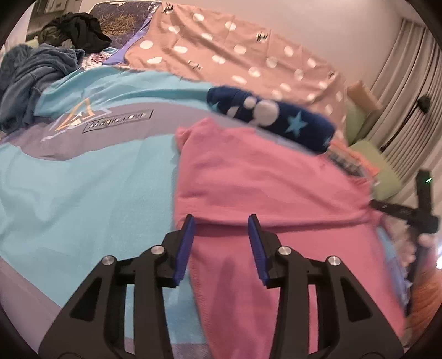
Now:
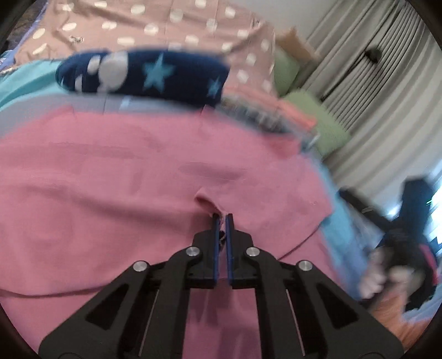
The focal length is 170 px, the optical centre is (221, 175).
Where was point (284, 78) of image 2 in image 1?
[352, 128]
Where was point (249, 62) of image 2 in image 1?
[327, 112]
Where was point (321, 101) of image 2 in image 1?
[381, 151]
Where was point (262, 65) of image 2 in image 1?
[336, 115]
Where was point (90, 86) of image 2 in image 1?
[243, 116]
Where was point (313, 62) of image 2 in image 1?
[376, 112]
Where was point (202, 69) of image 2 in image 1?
[321, 128]
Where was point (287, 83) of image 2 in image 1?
[354, 133]
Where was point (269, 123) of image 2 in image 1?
[352, 168]
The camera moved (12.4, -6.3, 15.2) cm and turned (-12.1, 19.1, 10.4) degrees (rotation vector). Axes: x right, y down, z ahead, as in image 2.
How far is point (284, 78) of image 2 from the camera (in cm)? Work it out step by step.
In image 1: (352, 128)
Lens distortion: too large to triangulate
Depth ≈ 108.4 cm
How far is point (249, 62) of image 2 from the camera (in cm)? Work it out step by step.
In image 1: (327, 112)
Lens distortion: too large to triangulate
Depth ≈ 82.9 cm
